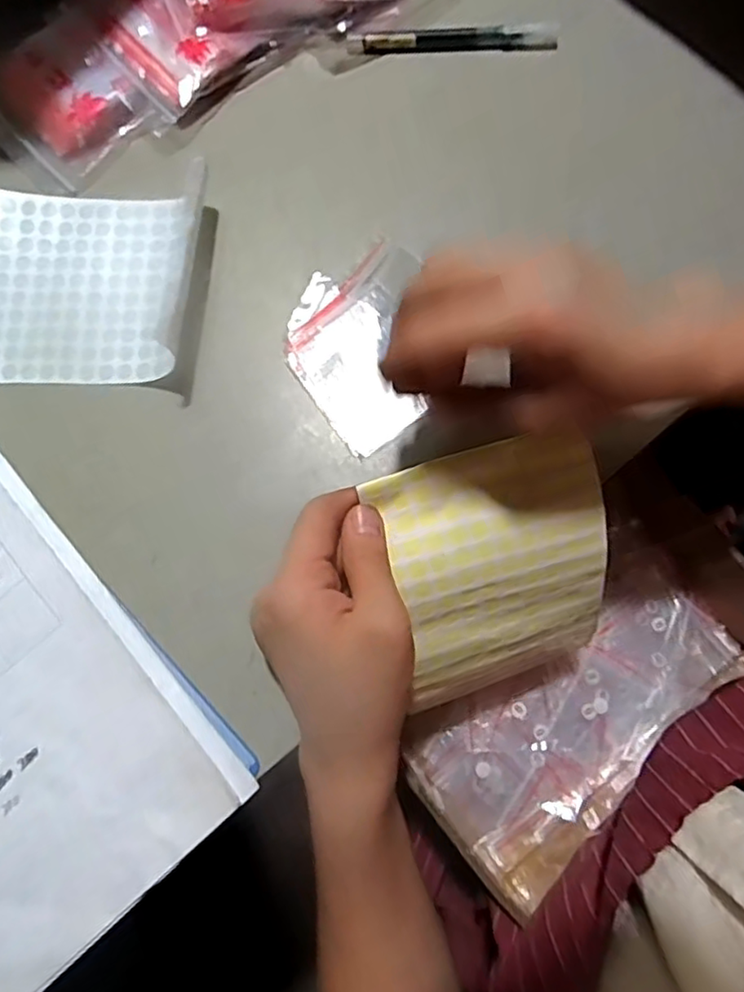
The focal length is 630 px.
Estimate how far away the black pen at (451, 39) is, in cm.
42.2
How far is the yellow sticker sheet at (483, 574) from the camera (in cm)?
34.2
